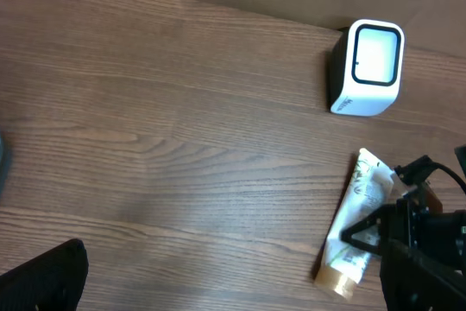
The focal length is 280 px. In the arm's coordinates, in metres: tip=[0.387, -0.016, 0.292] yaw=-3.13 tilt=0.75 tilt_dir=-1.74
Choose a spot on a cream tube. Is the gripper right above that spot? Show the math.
Cream tube: pixel (344, 263)
Spot straight below the gripper: (193, 240)
Gap right in the picture ≈ 0.202 m
Gap up in the picture ≈ -0.027 m
Picture right, in the arm's axes = (cos(yaw), sin(yaw)) = (cos(-3.13), sin(-3.13)) = (-1.000, -0.012)
Picture up, in the arm's axes = (-sin(yaw), cos(yaw)) = (0.012, -1.000)
Move = gap right × picture right + gap up × picture up = 0.202 × (-1.000, -0.012) + (-0.027) × (0.012, -1.000) = (-0.202, 0.025) m
New position = tip + move = (0.387, -0.016) + (-0.202, 0.025) = (0.185, 0.009) m
Distance to move = √((-0.202)² + 0.025²) = 0.204 m
Lined up (within 0.02 m)? 0.204 ≥ 0.02, so no
